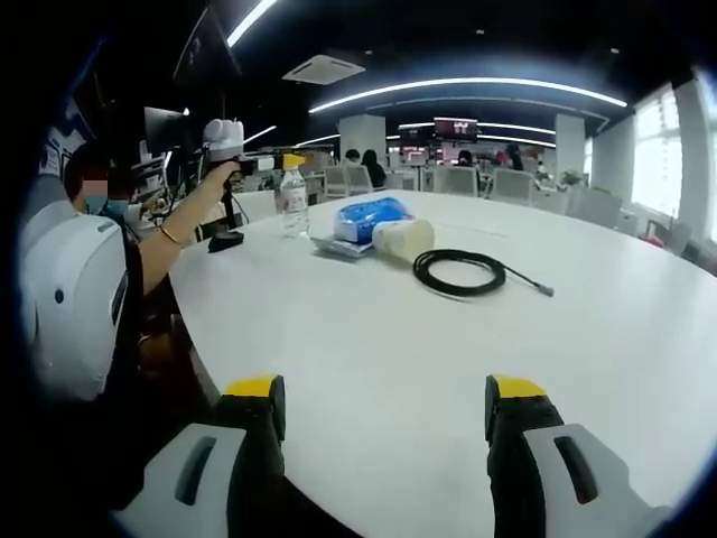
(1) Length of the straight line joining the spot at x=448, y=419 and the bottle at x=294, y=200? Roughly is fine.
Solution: 50 cm
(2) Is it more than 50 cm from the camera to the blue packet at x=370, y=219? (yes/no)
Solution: no
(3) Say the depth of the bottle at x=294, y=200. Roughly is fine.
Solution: 49 cm
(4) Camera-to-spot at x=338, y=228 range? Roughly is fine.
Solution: 44 cm
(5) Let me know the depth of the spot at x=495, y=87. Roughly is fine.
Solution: 332 cm
